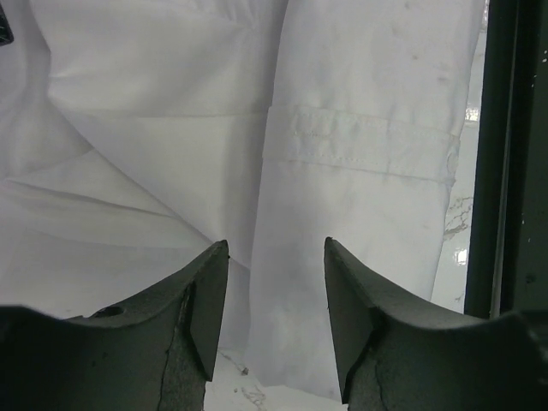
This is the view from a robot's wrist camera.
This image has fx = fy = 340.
Operator: How much distance separates the camera from the spot at (47, 279)? (in cm) Number only.
Robot: 20.5
Operator: how far apart the spot at (47, 279) and the sleeve cuff located at (360, 150)
(in cm) Number only.
Robot: 20.3
Operator: Which is nearer in depth, the spot at (157, 333) or the sleeve cuff located at (360, 150)?
Robot: spot at (157, 333)
Operator: Work out how far the spot at (237, 213) is from the camera's viewpoint. (in cm) Number only.
Robot: 20.2
Operator: Checking: how far is the spot at (292, 146) from my camera right now? (in cm) Number only.
Robot: 17.5
Operator: Compute the norm of the vector from the spot at (59, 155) to the spot at (173, 159). (in cm) Number only.
Robot: 7.4
Operator: how far is it the spot at (157, 333) to the spot at (390, 259)
(in cm) Number only.
Robot: 14.3
